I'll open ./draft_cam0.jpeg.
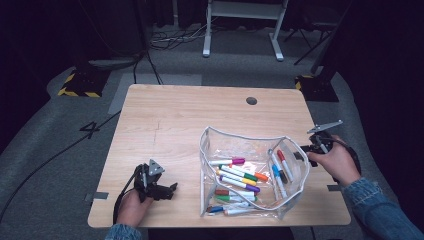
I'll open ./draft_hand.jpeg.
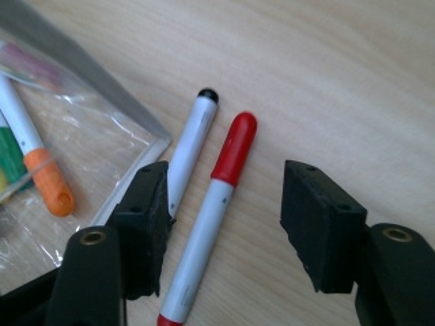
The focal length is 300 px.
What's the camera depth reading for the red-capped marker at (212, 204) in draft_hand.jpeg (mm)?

175

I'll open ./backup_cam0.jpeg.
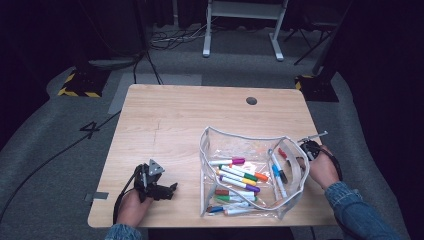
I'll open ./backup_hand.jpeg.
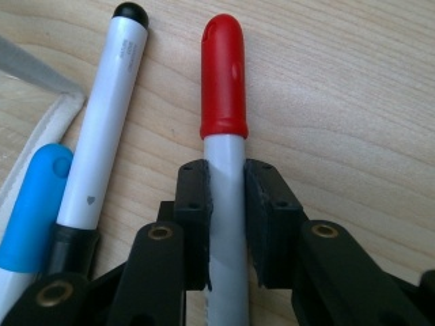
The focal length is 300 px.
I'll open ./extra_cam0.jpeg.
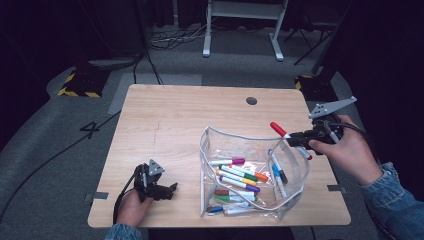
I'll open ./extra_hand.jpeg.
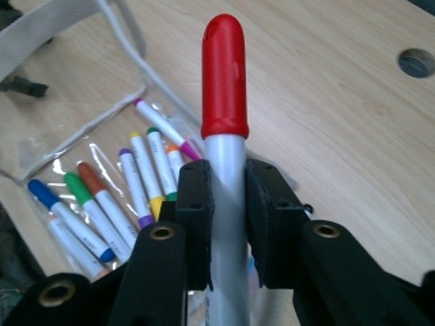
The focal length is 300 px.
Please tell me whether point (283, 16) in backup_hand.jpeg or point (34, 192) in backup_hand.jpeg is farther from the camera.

point (283, 16) in backup_hand.jpeg

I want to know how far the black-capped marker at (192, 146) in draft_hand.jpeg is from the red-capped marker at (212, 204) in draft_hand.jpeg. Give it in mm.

38

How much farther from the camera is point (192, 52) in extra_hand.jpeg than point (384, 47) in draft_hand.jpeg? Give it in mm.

209

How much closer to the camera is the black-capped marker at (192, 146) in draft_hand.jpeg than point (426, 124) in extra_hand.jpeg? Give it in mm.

190

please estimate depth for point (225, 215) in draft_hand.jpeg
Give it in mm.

184

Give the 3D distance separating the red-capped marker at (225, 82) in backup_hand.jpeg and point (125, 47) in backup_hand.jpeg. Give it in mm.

48

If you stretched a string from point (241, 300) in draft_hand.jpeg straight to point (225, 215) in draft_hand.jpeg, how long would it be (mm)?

50

